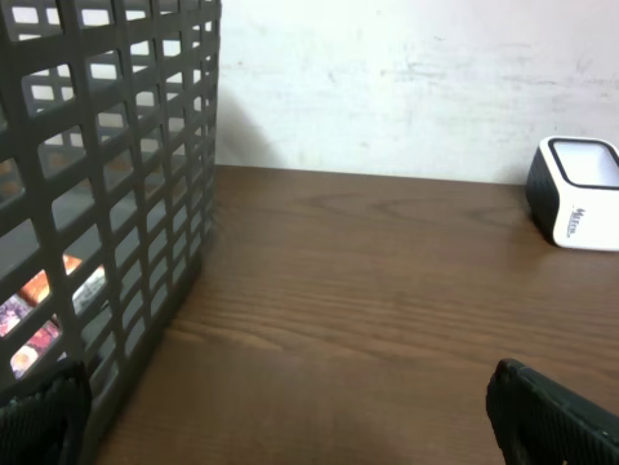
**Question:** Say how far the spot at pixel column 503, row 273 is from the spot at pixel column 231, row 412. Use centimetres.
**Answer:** 29.3 cm

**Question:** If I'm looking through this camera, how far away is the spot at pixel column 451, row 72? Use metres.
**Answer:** 0.524 m

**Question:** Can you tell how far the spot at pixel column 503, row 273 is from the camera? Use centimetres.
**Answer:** 42.0 cm

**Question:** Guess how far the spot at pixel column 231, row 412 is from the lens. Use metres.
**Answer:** 0.274 m

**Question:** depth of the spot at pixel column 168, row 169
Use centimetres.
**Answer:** 26.2 cm

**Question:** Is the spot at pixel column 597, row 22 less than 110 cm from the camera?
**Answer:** Yes

